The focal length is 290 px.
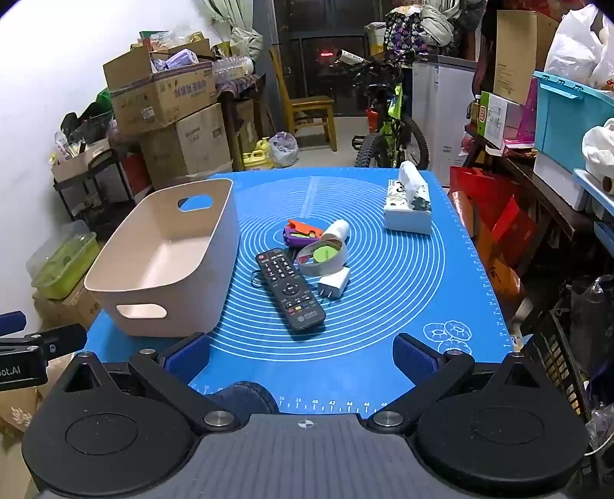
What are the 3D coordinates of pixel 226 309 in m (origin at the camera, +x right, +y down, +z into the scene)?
(-0.124, 0.058, 0.427)

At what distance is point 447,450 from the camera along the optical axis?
0.139ft

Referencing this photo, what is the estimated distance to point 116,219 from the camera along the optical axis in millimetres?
1067

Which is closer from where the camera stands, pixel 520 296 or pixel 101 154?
pixel 520 296

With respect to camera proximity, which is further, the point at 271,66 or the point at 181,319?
the point at 271,66

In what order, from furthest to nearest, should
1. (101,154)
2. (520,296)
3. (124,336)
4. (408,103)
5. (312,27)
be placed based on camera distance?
1. (312,27)
2. (408,103)
3. (101,154)
4. (520,296)
5. (124,336)

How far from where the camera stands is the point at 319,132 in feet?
8.623

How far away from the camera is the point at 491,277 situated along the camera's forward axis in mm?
763

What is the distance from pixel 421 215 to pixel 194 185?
44.4cm

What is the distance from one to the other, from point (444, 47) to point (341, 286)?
2211mm

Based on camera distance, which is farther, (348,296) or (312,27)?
(312,27)

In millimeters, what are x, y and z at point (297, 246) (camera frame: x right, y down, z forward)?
(-16, -44, 497)

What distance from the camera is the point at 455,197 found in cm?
80.2

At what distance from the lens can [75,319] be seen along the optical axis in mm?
840

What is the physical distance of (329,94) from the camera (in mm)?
2919

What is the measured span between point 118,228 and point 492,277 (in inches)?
38.41

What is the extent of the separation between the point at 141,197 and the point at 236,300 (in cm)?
111.6

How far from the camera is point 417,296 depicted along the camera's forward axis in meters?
0.407

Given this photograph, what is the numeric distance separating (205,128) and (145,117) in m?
0.330

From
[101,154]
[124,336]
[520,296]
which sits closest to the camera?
[124,336]

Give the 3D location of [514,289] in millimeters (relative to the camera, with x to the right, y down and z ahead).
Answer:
(654, 57, 727)

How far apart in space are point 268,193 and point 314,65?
9.533 feet

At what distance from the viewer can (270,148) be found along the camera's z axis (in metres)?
1.937
